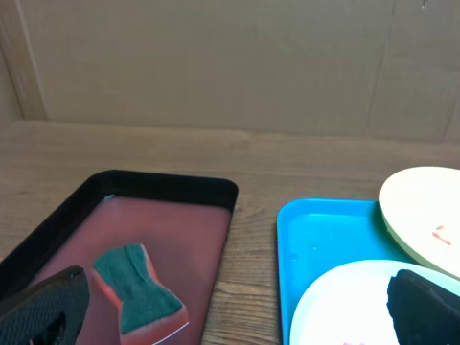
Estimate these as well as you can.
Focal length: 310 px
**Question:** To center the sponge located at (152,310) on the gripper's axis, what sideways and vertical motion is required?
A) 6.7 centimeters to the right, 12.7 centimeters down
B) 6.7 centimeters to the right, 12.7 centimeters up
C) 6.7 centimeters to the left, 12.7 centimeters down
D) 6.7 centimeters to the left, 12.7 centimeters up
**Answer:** C

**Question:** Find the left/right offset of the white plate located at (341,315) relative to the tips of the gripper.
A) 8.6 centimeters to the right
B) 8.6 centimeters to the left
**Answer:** A

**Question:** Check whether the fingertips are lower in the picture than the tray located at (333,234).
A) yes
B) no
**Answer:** A

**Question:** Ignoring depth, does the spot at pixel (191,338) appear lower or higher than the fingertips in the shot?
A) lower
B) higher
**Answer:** A

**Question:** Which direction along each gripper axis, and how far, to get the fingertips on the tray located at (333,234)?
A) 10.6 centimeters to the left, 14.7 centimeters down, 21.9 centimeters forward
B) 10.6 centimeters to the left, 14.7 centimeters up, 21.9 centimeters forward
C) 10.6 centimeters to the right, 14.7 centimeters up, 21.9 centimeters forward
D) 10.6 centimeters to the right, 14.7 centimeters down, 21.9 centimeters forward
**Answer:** D

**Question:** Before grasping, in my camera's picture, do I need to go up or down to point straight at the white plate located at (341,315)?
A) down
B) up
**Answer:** A

